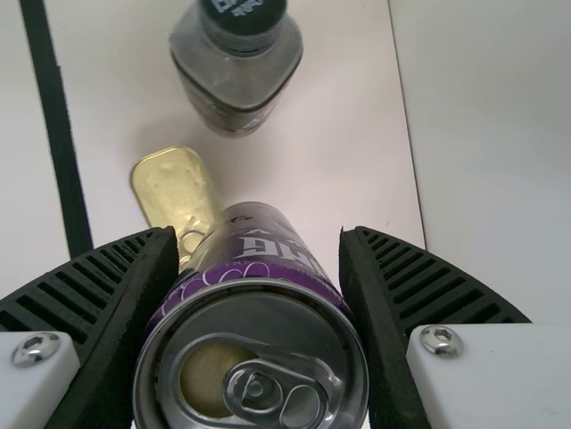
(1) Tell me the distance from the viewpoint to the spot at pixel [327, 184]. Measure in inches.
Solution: It's roughly 12.9 inches from the lens.
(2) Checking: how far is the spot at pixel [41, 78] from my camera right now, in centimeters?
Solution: The camera is 28.5 centimeters from the spot at pixel [41, 78].
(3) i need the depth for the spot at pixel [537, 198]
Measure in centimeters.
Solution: 21.8 centimeters.
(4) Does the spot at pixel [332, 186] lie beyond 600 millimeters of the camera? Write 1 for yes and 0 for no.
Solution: 0
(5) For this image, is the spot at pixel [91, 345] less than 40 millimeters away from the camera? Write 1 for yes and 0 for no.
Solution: 0
